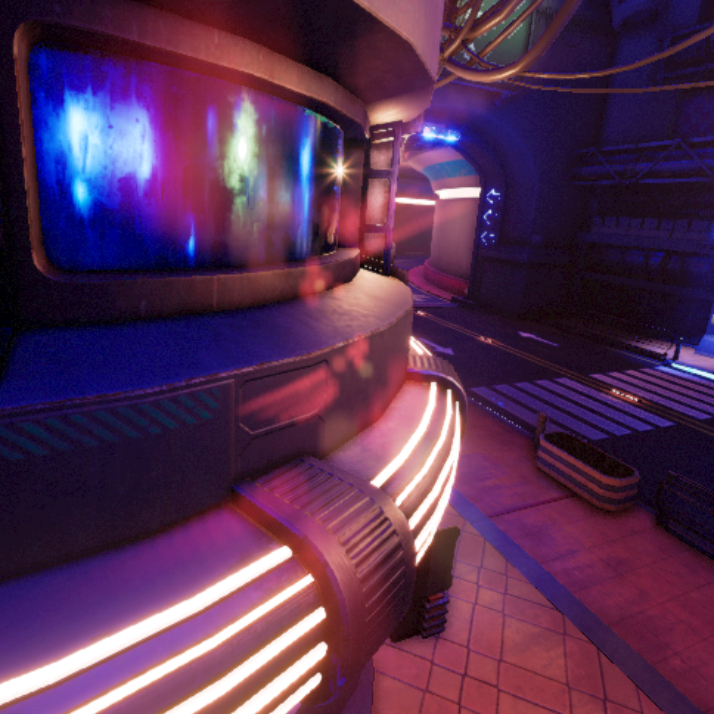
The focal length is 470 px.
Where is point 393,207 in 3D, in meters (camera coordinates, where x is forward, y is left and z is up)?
(4.83, -0.37, 1.58)

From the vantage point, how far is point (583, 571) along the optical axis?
29.6 ft

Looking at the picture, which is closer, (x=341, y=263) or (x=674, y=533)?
(x=341, y=263)

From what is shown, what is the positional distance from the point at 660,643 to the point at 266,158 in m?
8.99

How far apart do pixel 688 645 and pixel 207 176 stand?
9457mm

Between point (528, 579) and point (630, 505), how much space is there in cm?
381

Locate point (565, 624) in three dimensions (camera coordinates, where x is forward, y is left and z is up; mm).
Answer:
(7864, -3239, -4136)

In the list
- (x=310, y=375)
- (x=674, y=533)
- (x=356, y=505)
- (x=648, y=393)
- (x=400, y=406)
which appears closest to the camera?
(x=356, y=505)

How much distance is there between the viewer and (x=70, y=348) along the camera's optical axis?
76.1 inches

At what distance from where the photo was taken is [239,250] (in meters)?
2.80

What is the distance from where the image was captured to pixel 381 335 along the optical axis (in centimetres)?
305

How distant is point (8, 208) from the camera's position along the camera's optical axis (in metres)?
1.81

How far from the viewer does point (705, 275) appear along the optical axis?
2522cm

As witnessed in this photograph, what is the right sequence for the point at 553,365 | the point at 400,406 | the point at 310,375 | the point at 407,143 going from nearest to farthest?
the point at 310,375 < the point at 400,406 < the point at 553,365 < the point at 407,143

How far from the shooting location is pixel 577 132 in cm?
2937

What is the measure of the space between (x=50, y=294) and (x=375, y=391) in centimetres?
192

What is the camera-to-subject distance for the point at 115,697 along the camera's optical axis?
1.44 metres

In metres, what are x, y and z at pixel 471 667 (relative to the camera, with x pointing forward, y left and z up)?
(7.01, -1.57, -4.28)

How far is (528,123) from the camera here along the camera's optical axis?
90.7ft

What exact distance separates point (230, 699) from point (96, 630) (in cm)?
50

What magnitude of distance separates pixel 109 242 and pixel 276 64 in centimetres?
131

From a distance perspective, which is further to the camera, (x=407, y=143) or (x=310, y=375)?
(x=407, y=143)

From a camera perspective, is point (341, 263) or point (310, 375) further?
point (341, 263)
